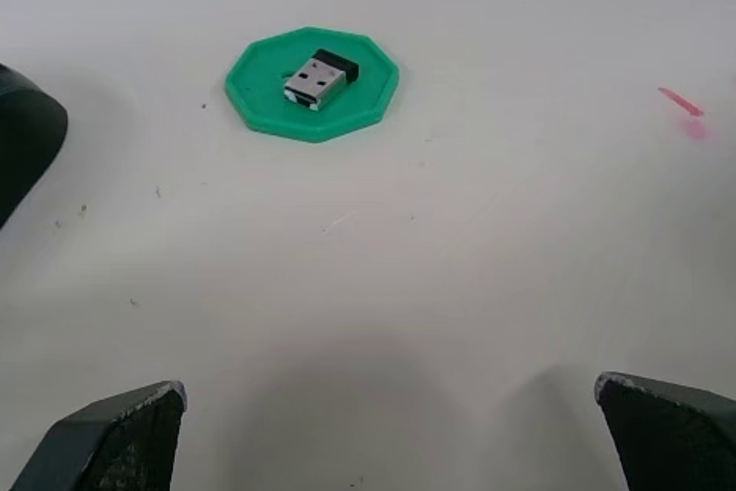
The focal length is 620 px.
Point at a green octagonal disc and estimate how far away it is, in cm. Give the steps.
Position in the image: (255, 84)
Edge pixels: (231, 69), (390, 98)
Span in pixels = sqrt((390 - 231)^2 + (98 - 69)^2) = 162 px
Actual span ≈ 4.7 cm
Distance from the camera = focal length * actual span / span in pixels = 620 * 4.7 / 162 = 18.0 cm
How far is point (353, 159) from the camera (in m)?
0.165
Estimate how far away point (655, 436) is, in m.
0.085
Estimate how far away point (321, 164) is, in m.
0.165
